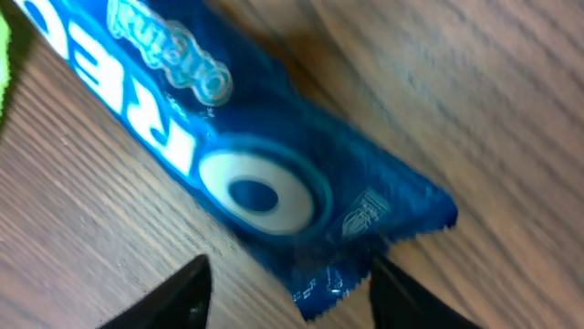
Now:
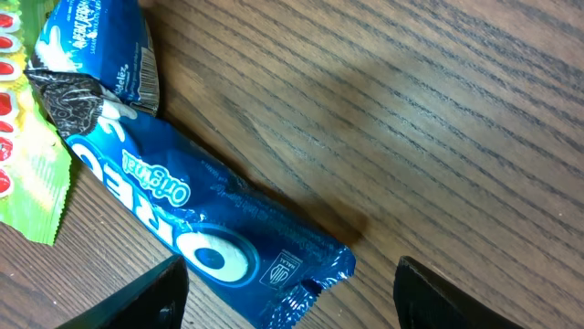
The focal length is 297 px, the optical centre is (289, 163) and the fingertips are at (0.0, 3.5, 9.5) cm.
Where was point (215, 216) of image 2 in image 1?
[272, 131]
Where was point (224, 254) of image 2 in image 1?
[279, 191]
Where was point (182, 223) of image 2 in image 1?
[217, 135]
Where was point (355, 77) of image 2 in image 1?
out of view
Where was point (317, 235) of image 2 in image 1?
[410, 172]
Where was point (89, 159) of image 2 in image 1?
[42, 12]
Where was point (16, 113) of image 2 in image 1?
out of view
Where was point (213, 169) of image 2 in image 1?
[263, 56]
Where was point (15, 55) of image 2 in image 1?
out of view
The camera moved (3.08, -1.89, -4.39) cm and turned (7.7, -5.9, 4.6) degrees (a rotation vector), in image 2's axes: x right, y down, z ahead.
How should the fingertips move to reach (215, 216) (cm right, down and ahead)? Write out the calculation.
In image 1: (272, 131)
Lens distortion: small
Corrected for the turn = (272, 131) rotated by (-7.7, 5.9, -4.6) degrees = (302, 171)
Disparity in x = 302 - 215 = 87 px
Pixels from centre = 302 - 289 = 13 px
Depth = (focal length * move right - pixels from centre * move ahead) / disparity = (297 * 3.08 - 13 * (-4.39)) / 87 = (914.76 - (-57.07)) / 87 = 971.83 / 87 = 11.2 cm
Right of the camera = (x - centre x) * depth / focal length = (215 - 289) * 11.2 / 297 = -2.8 cm
Down from the camera = (y - centre y) * depth / focal length = (216 - 163) * 11.2 / 297 = 2.0 cm
Offset = (right, down, depth) - fingertips = (-2.8, 2.0, 11.2) - (0.0, 3.5, 9.5) = (-2.8, -1.5, 1.7) cm
Between the fingers? no
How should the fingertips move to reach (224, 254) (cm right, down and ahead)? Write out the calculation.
In image 1: (279, 191)
Lens distortion: small
Corrected for the turn = (279, 191) rotated by (-7.7, 5.9, -4.6) degrees = (314, 232)
Disparity in x = 314 - 224 = 90 px
Pixels from centre = 314 - 289 = 25 px
Depth = (focal length * move right - pixels from centre * move ahead) / disparity = (297 * 3.08 - 25 * (-4.39)) / 90 = (914.76 - (-109.75)) / 90 = 1024.51 / 90 = 11.4 cm
Right of the camera = (x - centre x) * depth / focal length = (224 - 289) * 11.4 / 297 = -2.5 cm
Down from the camera = (y - centre y) * depth / focal length = (254 - 163) * 11.4 / 297 = 3.5 cm
Offset = (right, down, depth) - fingertips = (-2.5, 3.5, 11.4) - (0.0, 3.5, 9.5) = (-2.5, 0.0, 1.9) cm
Between the fingers? no
